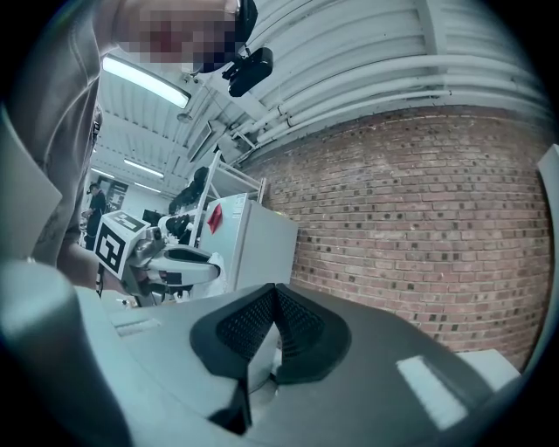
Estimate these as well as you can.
[INFO] depth reading for the spot at pixel (265, 193): 1.5 m
[INFO] the spot at pixel (325, 189) distance to camera: 1.0 m
[INFO] distance camera to the spot at pixel (238, 163): 2.1 m
[INFO] the spot at pixel (160, 238) depth (from camera): 0.2 m
[INFO] the spot at pixel (223, 180) / the spot at pixel (160, 238) distance: 1.2 m
[INFO] the spot at pixel (296, 142) range from camera: 1.4 m
